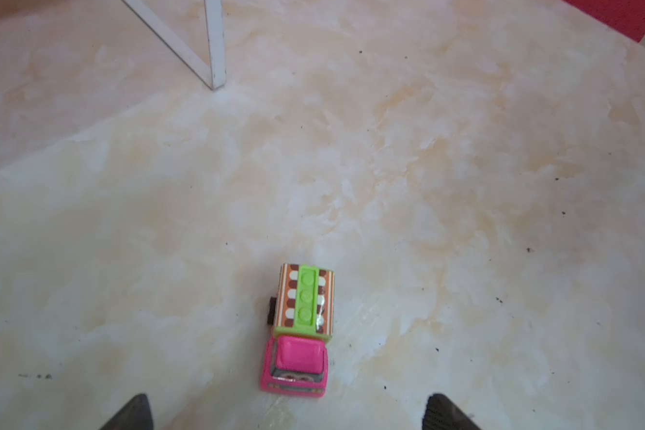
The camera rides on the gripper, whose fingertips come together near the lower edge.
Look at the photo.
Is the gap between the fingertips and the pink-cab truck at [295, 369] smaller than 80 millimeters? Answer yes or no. yes
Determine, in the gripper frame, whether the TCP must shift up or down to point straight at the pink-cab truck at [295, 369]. down
